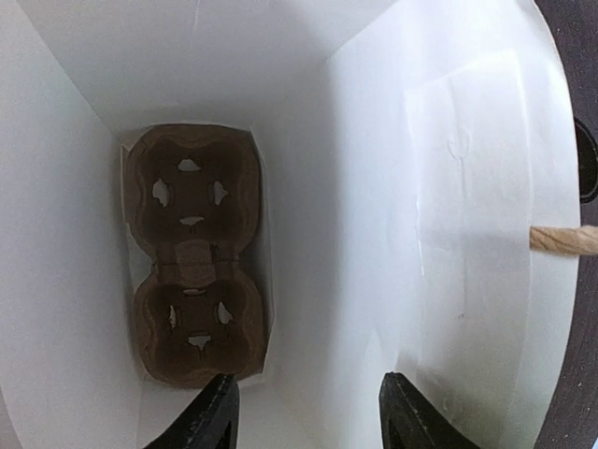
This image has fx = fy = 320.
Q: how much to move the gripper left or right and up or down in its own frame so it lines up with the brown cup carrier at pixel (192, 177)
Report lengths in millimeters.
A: Move the gripper 91 millimeters to the left and 24 millimeters up.
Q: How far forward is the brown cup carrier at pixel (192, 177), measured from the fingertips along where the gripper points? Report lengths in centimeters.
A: Still 17.1 centimeters.
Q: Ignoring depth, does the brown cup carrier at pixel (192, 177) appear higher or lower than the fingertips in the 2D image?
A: In the 2D image, the brown cup carrier at pixel (192, 177) appears higher than the fingertips.
